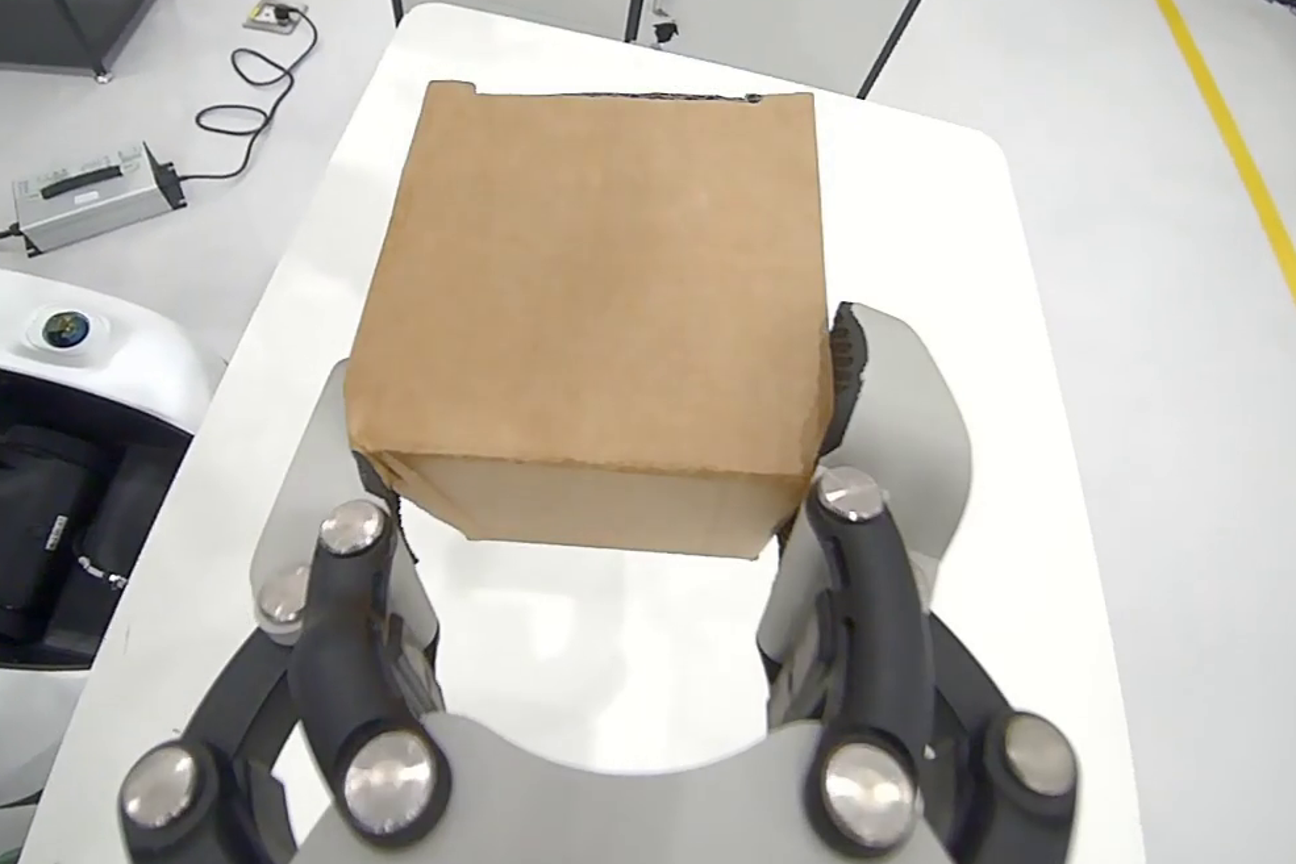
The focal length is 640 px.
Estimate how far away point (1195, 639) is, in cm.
108.6
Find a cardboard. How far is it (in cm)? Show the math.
Pixel: (594, 349)
Opposite edges: (363, 312), (826, 327)
Size in the image = √((826 - 363)² + (327 - 312)²) = 463 px
Physical size ≈ 7.7 cm
Distance from the camera = focal length · physical size / size in the image = 640 · 7.7 / 463 = 10.6 cm
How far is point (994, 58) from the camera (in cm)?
182.4
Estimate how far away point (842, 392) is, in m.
0.097
